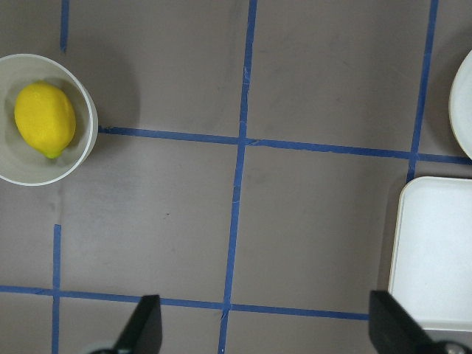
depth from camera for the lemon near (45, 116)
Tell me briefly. The lemon near (45, 116) sits about 0.406 m away.
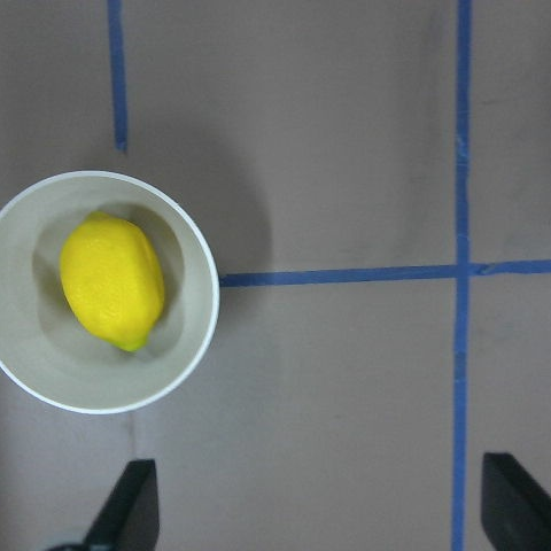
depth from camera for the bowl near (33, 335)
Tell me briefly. The bowl near (33, 335) sits about 0.357 m away.
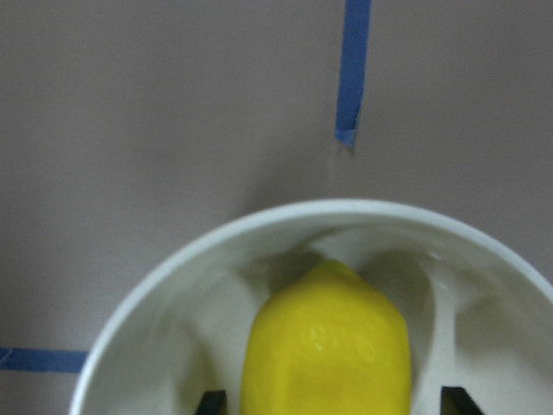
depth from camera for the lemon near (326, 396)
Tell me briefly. The lemon near (326, 396) sits about 0.137 m away.
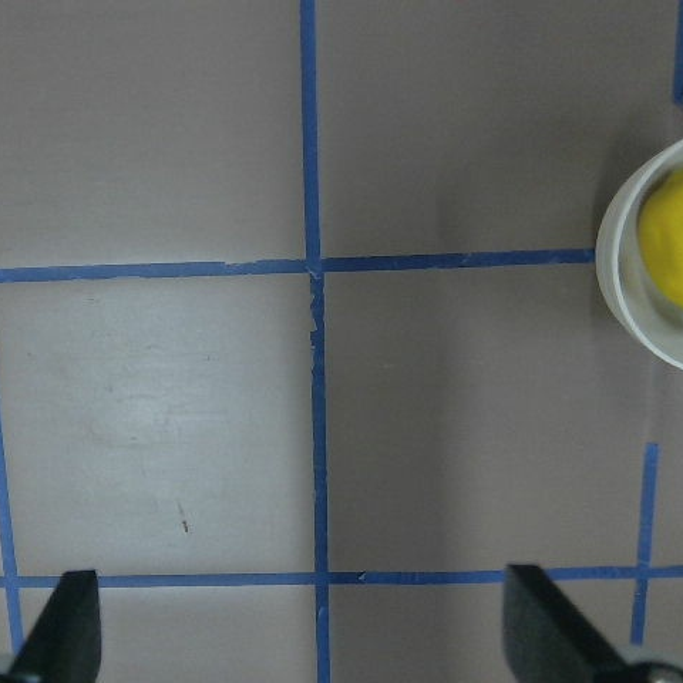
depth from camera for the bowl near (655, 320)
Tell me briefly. The bowl near (655, 320) sits about 0.458 m away.
